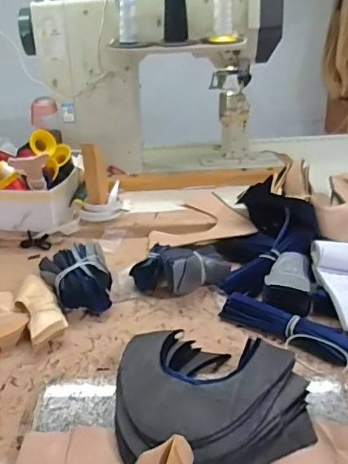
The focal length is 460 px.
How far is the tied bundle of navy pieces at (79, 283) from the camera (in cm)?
78.5
